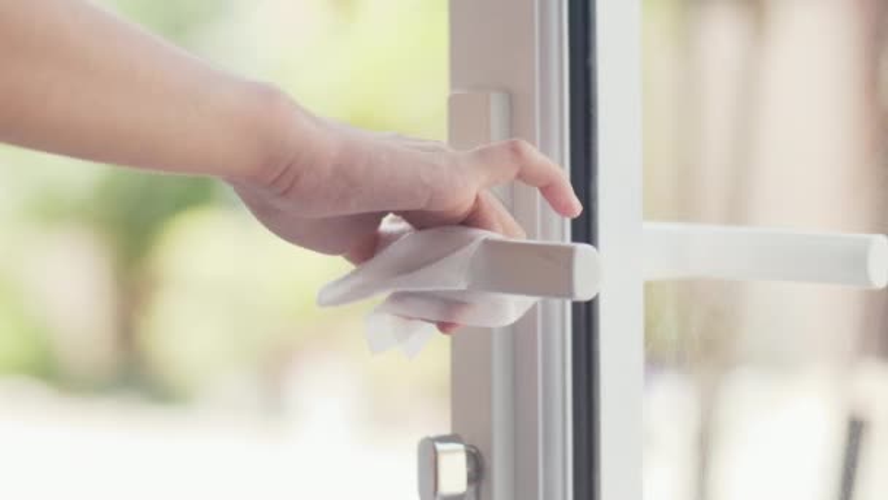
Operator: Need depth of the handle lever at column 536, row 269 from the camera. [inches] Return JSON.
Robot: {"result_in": 44.1}
